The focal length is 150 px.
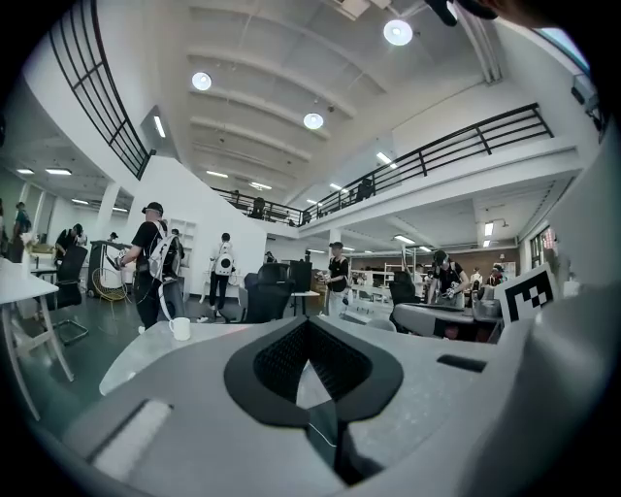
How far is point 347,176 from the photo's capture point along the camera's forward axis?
19.341ft

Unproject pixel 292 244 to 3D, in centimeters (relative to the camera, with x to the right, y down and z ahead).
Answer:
(-66.6, -0.8, 649.4)

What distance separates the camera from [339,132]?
463.8 cm

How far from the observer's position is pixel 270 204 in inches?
230.95

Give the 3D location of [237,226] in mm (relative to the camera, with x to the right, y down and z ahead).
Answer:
(-1935, -487, 3800)

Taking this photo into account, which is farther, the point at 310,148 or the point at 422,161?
the point at 310,148

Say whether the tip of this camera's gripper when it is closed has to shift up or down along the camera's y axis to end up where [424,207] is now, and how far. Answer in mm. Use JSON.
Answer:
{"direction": "up", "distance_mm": 751}

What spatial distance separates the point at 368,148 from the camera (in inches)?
166.40

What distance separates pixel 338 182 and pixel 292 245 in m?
3.554

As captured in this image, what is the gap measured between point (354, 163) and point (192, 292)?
673.2 cm

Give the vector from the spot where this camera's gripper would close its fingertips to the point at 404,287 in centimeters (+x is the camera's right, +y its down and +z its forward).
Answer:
(133.3, 55.2, 166.2)

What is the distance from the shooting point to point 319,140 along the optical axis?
522.9 centimetres

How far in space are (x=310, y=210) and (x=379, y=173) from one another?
340.5 centimetres

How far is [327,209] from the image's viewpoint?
5358mm

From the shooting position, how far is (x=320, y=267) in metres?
6.672

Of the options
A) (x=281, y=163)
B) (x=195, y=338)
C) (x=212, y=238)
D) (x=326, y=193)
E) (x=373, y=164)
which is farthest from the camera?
(x=326, y=193)

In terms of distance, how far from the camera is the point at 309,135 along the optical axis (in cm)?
499.3

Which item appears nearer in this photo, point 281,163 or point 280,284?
point 280,284

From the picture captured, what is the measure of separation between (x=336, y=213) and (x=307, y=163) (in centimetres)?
382.1

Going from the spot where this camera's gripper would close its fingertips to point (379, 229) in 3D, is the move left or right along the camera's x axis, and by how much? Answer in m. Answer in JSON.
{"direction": "right", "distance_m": 2.255}

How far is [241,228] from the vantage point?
3857 millimetres

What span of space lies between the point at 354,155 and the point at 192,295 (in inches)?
250.01

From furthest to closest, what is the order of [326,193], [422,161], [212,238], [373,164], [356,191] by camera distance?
1. [326,193]
2. [373,164]
3. [356,191]
4. [212,238]
5. [422,161]

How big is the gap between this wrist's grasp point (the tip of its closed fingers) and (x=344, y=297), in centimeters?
259.0

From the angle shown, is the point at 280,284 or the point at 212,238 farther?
the point at 212,238

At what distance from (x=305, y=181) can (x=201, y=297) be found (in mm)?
6116

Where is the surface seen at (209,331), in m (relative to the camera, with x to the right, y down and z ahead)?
(-0.554, 0.493, 0.662)
